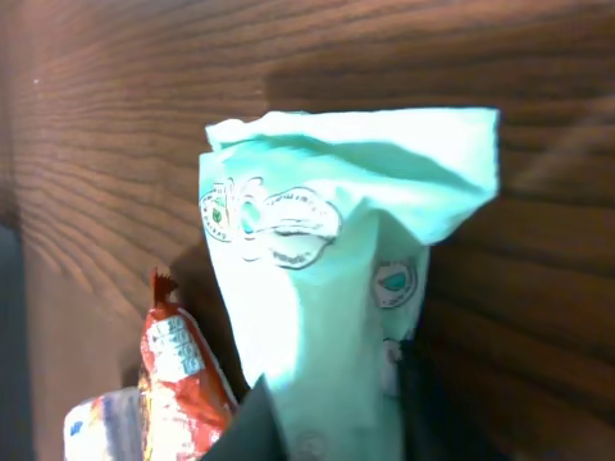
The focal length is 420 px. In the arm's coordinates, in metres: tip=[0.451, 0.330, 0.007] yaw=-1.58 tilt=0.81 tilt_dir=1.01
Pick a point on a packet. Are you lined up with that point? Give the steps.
Packet: pixel (342, 256)
Spot straight below the gripper: (379, 362)
Gap right in the picture ≈ 0.016 m (measured in the arm's xy plane; from this camera angle, the point appears left of the landing spot)
Gap up in the picture ≈ 0.031 m
Picture right, in the arm's axes = (cos(yaw), sin(yaw)) = (cos(-1.58), sin(-1.58)) = (-0.009, -1.000)
Picture up, in the arm's axes = (-sin(yaw), cos(yaw)) = (1.000, -0.009)
Move = gap right × picture right + gap up × picture up = 0.016 × (-0.009, -1.000) + 0.031 × (1.000, -0.009) = (0.031, -0.016) m
Target = tip + move = (0.451, 0.330) + (0.031, -0.016) = (0.482, 0.314) m
Length of the move = √(0.031² + (-0.016)²) = 0.035 m
Lined up (within 0.02 m)? 0.035 ≥ 0.02, so no
